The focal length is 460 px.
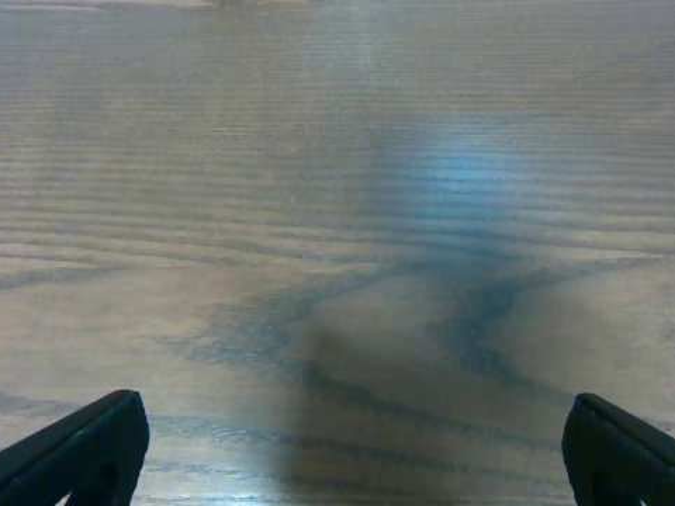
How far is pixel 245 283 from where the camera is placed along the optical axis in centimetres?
21.5

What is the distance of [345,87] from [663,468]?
9.19 inches

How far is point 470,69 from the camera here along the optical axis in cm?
25.5

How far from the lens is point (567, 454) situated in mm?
93

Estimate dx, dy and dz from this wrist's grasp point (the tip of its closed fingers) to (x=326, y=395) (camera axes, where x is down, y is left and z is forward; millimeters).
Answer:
(26, 6, 97)

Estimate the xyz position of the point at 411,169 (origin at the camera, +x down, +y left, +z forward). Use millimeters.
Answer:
(-43, -38, 232)

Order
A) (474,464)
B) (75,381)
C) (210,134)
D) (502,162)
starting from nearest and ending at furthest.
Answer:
(474,464) < (75,381) < (502,162) < (210,134)

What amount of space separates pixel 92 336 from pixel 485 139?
8.45 inches

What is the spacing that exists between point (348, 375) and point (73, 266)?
0.144 meters

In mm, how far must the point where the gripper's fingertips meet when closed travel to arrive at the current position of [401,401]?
101

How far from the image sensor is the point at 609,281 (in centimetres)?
20.1

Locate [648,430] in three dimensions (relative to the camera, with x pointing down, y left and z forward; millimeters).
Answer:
(29, -51, 73)

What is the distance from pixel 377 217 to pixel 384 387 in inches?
3.17

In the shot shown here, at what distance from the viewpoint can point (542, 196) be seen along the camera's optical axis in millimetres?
221

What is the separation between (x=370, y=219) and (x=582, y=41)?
0.168 metres

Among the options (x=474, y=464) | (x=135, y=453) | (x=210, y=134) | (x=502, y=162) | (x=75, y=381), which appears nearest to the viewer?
(x=135, y=453)

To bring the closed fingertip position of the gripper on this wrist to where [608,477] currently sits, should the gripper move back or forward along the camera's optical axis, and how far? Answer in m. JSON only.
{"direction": "back", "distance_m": 0.017}

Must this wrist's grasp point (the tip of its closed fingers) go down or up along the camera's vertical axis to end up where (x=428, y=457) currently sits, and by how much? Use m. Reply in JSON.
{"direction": "down", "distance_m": 0.047}

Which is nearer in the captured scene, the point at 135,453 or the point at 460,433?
the point at 135,453

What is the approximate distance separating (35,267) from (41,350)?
0.141 feet

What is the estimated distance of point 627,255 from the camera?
20.6cm

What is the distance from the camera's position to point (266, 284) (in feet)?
0.702

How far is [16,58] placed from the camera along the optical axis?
286mm

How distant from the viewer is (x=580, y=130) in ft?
0.769

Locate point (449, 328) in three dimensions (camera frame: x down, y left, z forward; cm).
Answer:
(3.3, -4.9, 19.9)

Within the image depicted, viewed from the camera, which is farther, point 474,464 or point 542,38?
point 542,38

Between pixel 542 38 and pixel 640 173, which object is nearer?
pixel 640 173
